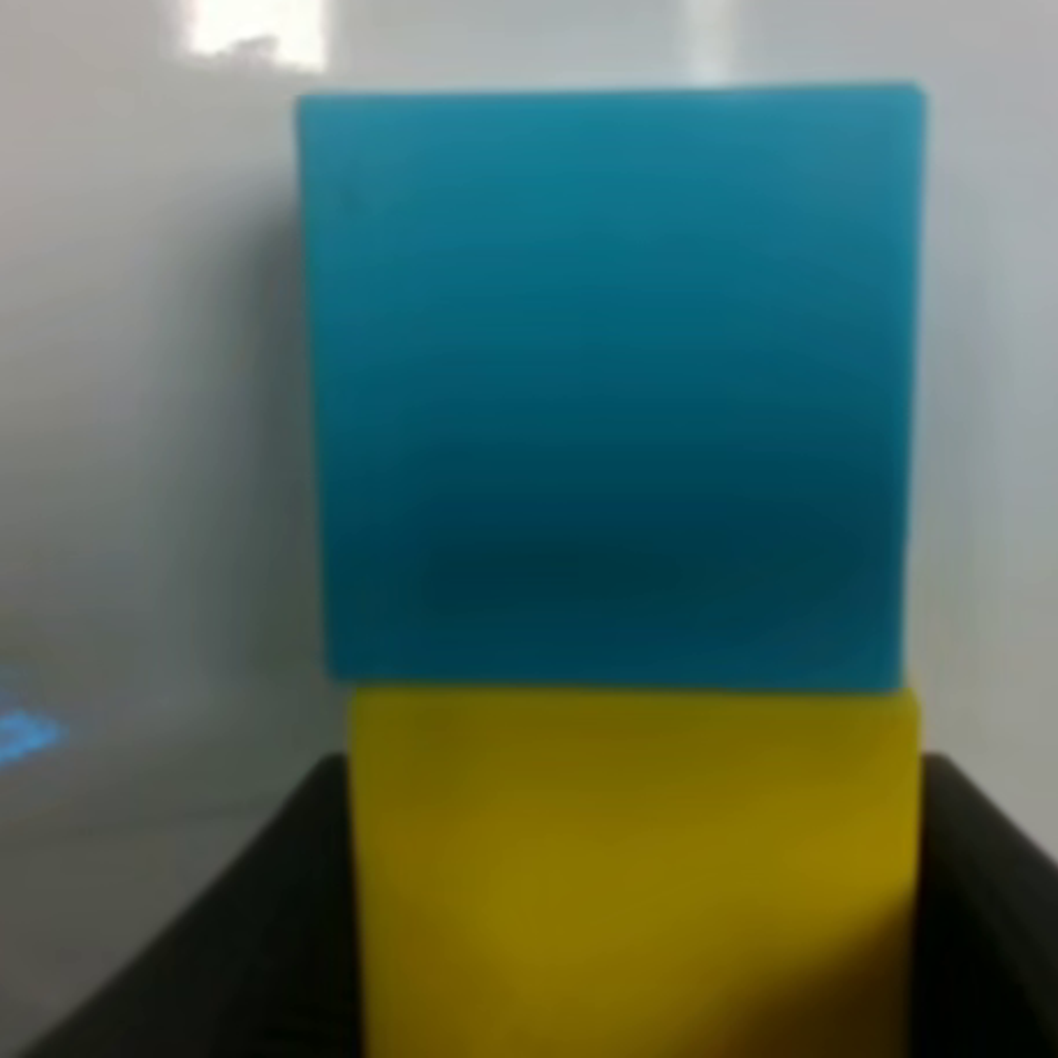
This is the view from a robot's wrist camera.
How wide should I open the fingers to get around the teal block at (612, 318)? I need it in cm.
Something like 4.0 cm.
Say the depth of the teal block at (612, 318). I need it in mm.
I'd estimate 93 mm.
